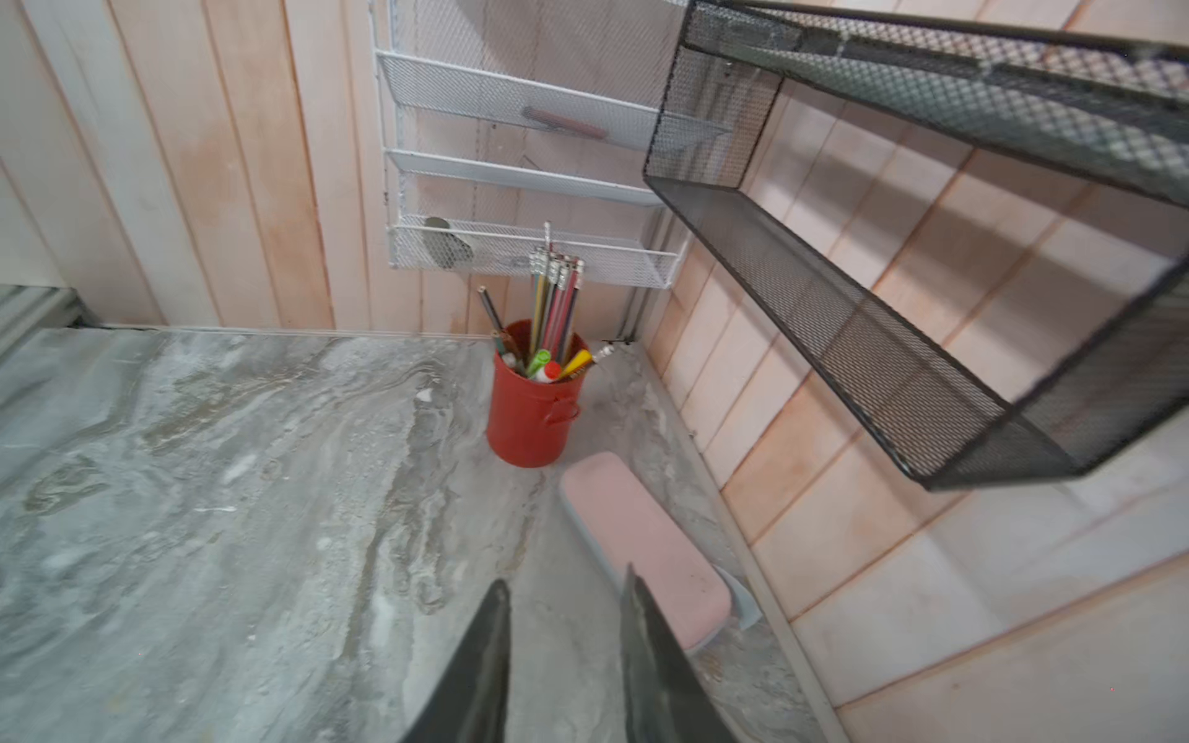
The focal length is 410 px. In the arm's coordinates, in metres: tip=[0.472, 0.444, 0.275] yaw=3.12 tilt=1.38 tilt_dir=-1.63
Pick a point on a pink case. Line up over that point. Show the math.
Pink case: at (643, 547)
Going straight down, the gripper lands: below the image
Gap right in the image ≈ 0.106 m
Gap up in the image ≈ 0.153 m
Image right, in the arm's axes = (cos(yaw), sin(yaw)) = (cos(3.12), sin(3.12)) = (-1.000, 0.022)
Image up, in the arm's axes = (-sin(yaw), cos(yaw)) = (-0.022, -1.000)
Move = gap right * image right + gap up * image up = 0.106 * (-1.000, 0.022) + 0.153 * (-0.022, -1.000) = (-0.109, -0.151) m
New position = tip + move = (0.472, 0.444) + (-0.109, -0.151) = (0.363, 0.293) m
Distance to move = sqrt((-0.109)^2 + (-0.151)^2) = 0.186 m
Already lined up (within 0.02 m)? 0.186 >= 0.02, so no
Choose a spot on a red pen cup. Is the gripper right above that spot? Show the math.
Red pen cup: at (534, 418)
Going straight down, the gripper lands: below the image
Gap right in the image ≈ -0.002 m
Gap up in the image ≈ 0.242 m
Image right, in the arm's axes = (cos(yaw), sin(yaw)) = (cos(3.12), sin(3.12)) = (-1.000, 0.022)
Image up, in the arm's axes = (-sin(yaw), cos(yaw)) = (-0.022, -1.000)
Move = gap right * image right + gap up * image up = -0.002 * (-1.000, 0.022) + 0.242 * (-0.022, -1.000) = (-0.003, -0.242) m
New position = tip + move = (0.472, 0.444) + (-0.003, -0.242) = (0.469, 0.202) m
Distance to move = sqrt((-0.003)^2 + (-0.242)^2) = 0.242 m
Lined up (within 0.02 m)? 0.242 >= 0.02, so no
